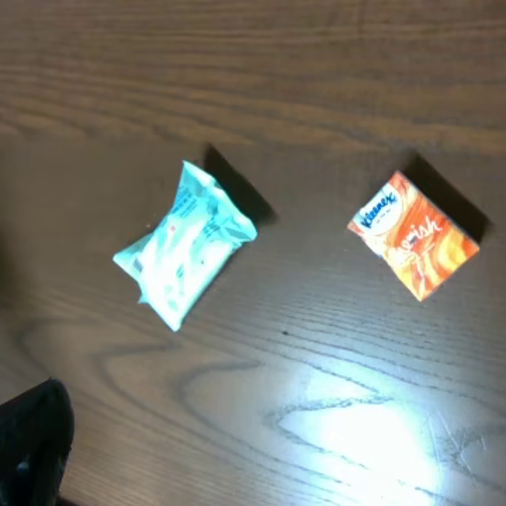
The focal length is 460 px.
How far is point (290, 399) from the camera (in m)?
0.372
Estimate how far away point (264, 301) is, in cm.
37.4
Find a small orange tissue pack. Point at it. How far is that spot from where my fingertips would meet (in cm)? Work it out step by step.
Where the fingertips would meet: at (294, 418), depth ≈ 9.5 cm
Small orange tissue pack: at (409, 232), depth ≈ 29.4 cm
Ahead = object depth - fingertip depth = 29.4 - 9.5 = 19.9 cm
Right of the fingertips ≈ 7.4 cm
Down from the fingertips ≈ -4.7 cm
Distance = sqrt(ahead^2 + right^2 + down^2) = sqrt(19.9^2 + 7.4^2 + (-4.7)^2) = 21.7 cm
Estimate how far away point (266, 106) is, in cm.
36.1
